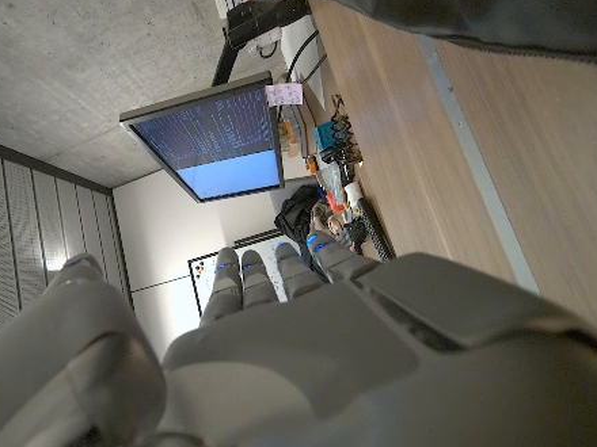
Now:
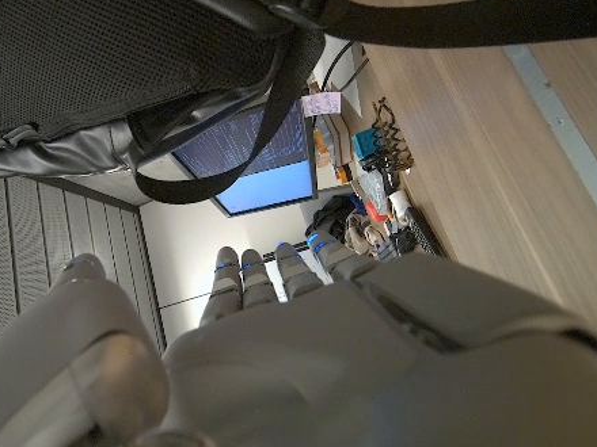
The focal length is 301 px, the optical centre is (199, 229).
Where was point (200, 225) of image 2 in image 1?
[173, 210]
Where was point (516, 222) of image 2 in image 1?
[432, 213]
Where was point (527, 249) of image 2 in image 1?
[439, 237]
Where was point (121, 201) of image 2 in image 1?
[92, 182]
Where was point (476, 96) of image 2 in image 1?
[404, 96]
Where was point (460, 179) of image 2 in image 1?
[394, 172]
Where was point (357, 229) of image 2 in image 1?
[321, 218]
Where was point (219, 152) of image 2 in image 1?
[186, 136]
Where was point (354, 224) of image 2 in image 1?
[319, 213]
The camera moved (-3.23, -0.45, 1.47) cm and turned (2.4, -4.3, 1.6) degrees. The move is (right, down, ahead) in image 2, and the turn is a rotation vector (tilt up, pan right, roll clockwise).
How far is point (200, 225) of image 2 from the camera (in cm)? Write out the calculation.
Match in image 1: (173, 210)
Lens distortion: small
Corrected for the turn = (173, 210) rotated by (-2.4, 4.3, -1.6) degrees = (195, 223)
Shift in x = 195 - 200 = -5 px, too small to triangulate
Depth ~ 265.1 cm
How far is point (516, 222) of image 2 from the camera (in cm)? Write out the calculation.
Match in image 1: (432, 213)
Lens distortion: small
Corrected for the turn = (432, 213) rotated by (-2.4, 4.3, -1.6) degrees = (470, 218)
Shift in x = 470 - 516 = -46 px
Pixels from centre = 470 - 199 = 271 px
Depth = (focal length * move right - pixels from centre * move ahead) / shift = (301 * (-3.23) - 271 * 1.47) / (-46) = (-972.23 - 398.37) / (-46) = -1370.6 / (-46) = 29.8 cm
